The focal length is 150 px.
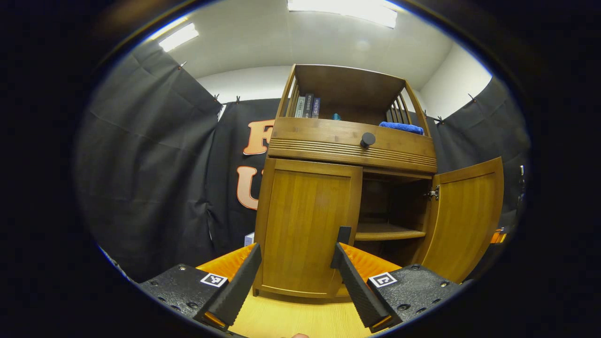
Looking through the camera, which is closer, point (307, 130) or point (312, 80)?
point (307, 130)

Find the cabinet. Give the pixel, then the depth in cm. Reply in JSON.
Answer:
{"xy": [347, 188], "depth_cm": 36.3}

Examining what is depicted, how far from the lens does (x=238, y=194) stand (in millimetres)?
866

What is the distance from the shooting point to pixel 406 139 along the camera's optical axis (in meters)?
0.367

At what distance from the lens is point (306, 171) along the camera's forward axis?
1.248ft

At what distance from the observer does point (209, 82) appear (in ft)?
5.597

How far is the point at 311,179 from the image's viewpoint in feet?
1.237

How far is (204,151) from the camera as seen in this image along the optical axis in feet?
2.937

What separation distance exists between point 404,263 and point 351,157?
19.53 inches

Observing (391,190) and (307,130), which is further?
(391,190)

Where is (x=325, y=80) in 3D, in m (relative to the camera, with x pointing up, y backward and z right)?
(0.536, -0.644, 0.134)

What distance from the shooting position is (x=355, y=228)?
33.5 cm

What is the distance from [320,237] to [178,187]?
2.766ft

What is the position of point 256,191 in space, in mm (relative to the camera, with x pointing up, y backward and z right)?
(-135, -847, -251)

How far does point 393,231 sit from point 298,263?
31.9cm

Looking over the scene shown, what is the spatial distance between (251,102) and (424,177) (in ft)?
4.002

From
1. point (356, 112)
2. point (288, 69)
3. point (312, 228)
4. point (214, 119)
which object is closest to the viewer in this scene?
point (312, 228)

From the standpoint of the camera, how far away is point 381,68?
1435 millimetres
